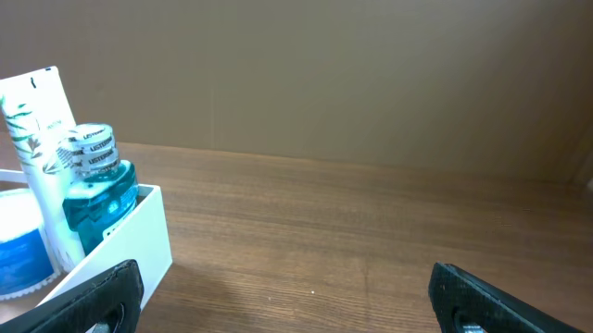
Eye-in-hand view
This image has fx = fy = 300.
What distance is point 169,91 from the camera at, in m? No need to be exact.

Roughly 0.60 m.

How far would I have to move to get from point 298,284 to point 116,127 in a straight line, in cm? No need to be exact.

That's roughly 54 cm.

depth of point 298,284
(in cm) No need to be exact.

The camera is 33 cm from point 298,284.

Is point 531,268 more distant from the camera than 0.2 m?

yep

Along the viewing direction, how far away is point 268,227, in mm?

Estimated at 419 mm.

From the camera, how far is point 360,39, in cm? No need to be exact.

About 52 cm.

